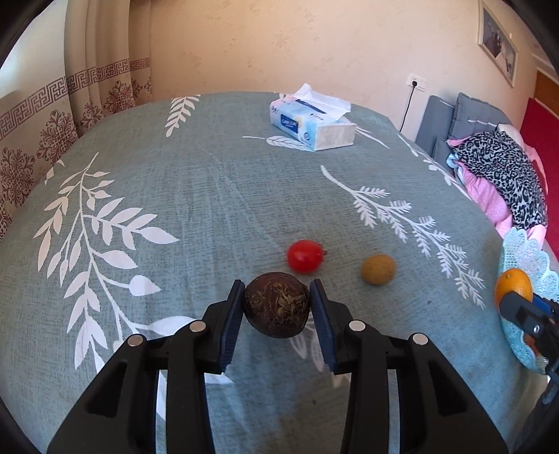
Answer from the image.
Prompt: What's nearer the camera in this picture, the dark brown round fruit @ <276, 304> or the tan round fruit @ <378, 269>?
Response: the dark brown round fruit

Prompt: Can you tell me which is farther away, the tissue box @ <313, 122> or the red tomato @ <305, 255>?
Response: the tissue box

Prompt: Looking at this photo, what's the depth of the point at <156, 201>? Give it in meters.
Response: 0.201 m

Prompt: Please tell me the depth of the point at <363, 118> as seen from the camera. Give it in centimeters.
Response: 43.7 cm

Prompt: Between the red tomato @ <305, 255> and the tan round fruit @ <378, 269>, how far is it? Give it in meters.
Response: 0.060 m

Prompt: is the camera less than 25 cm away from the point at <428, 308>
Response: yes

